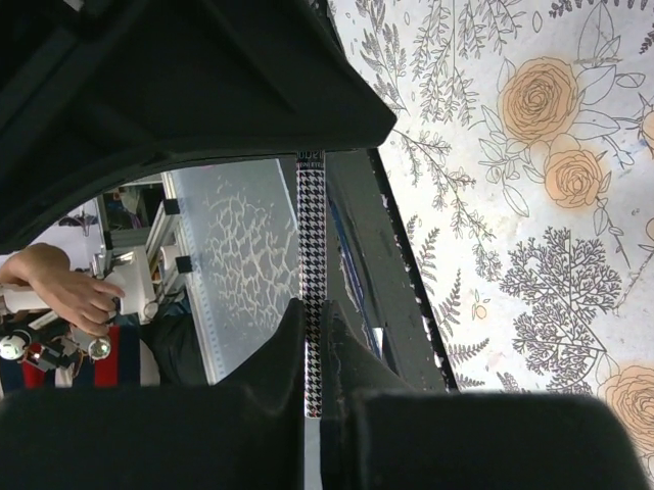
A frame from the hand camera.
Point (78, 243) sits 2.783 meters from the camera.
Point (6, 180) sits 0.088 meters from the camera.
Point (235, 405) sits 0.034 meters from the camera.
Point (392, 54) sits 0.288 meters from the camera.
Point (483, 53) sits 0.232 meters from the camera.
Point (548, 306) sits 0.221 meters from the camera.
